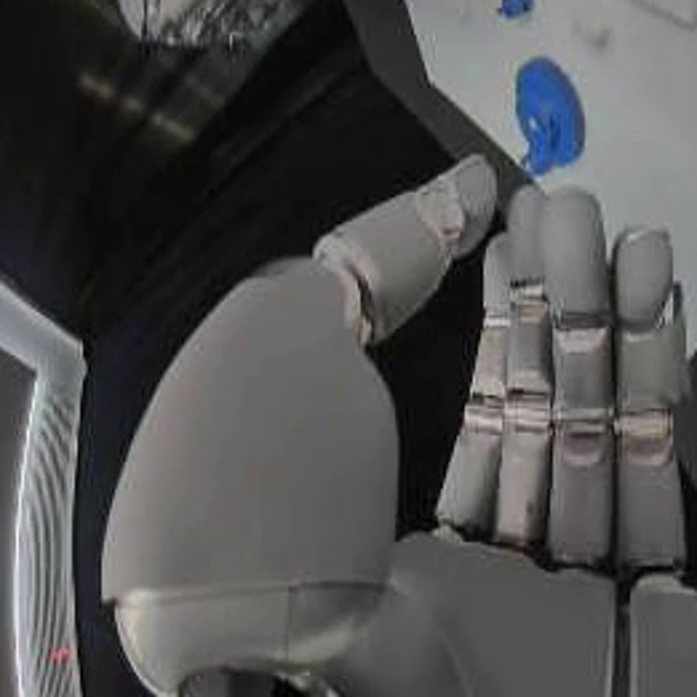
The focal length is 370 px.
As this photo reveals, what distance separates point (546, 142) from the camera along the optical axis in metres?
0.20

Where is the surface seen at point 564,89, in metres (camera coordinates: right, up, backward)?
(0.122, 0.123, -0.166)

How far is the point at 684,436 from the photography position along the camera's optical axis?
0.21 meters

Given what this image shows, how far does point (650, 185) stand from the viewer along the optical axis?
0.14 meters

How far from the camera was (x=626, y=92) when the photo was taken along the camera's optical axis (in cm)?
12.4

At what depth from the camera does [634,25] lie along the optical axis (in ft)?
0.32

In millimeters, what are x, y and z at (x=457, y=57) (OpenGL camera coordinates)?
(103, 239, -313)

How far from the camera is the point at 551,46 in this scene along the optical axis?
6.43 inches

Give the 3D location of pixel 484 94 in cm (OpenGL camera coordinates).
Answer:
(12.7, 20.1, -30.5)

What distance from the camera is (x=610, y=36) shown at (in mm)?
114

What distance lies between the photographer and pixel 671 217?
0.13 meters

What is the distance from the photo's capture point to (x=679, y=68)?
0.285ft
